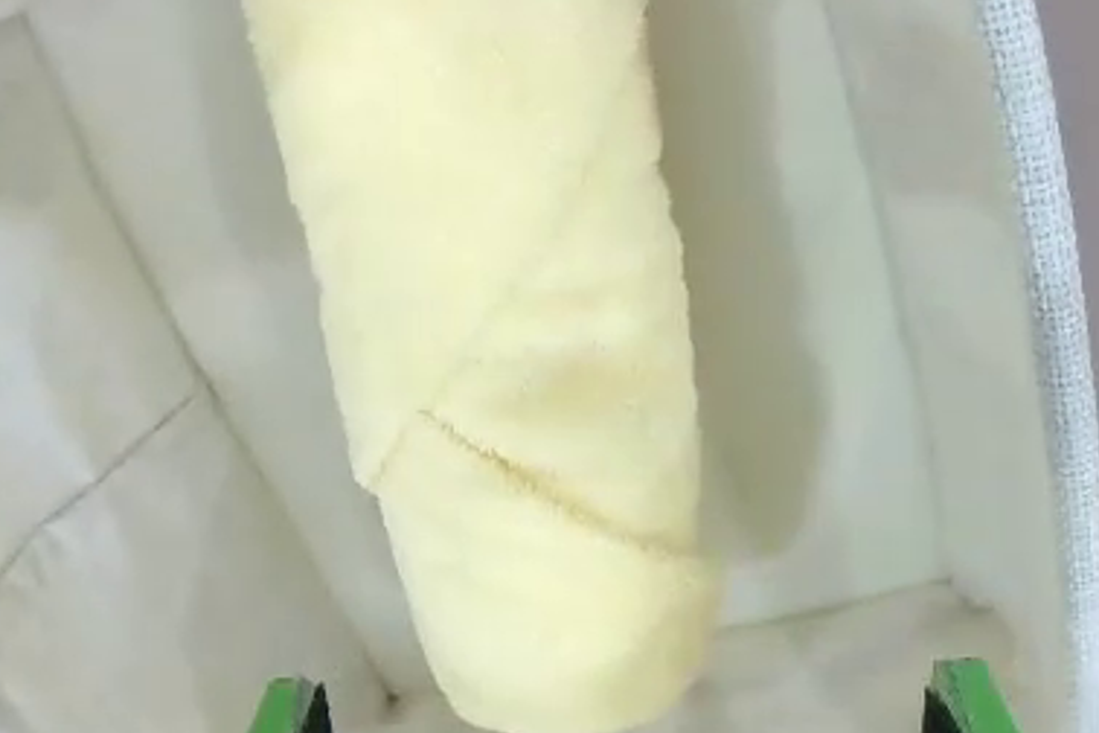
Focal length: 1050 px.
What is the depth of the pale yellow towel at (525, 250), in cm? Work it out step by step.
True size ≈ 7.9 cm
Endpoints: (316, 278), (680, 230)
Size in the image = √((680 − 316)² + (278 − 230)²) = 367 px
Distance from the camera = focal length × true size / size in the image = 1050 × 7.9 / 367 = 22.6 cm
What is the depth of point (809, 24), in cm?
24.1
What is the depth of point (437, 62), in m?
0.19
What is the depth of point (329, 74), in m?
0.19
